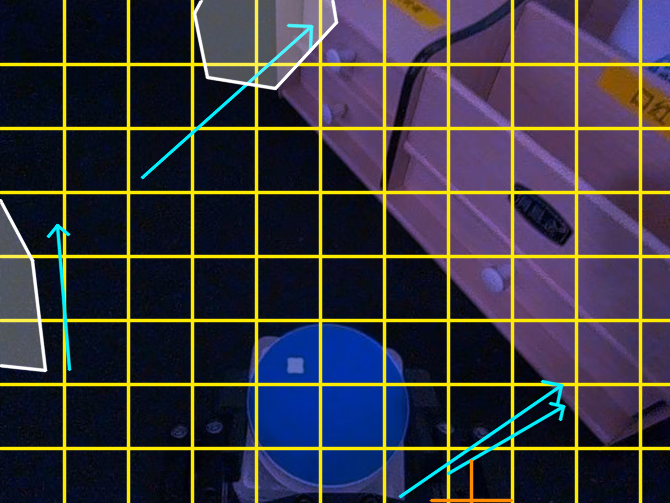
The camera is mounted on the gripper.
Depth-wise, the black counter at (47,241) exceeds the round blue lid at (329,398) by 0.107 m.
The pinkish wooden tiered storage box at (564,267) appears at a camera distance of 0.213 m.
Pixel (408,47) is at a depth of 0.247 m.
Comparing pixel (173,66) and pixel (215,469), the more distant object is pixel (173,66).
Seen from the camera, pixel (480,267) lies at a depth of 0.268 m.
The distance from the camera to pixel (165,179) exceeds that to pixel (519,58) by 0.039 m.
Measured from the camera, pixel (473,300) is 0.261 m away.
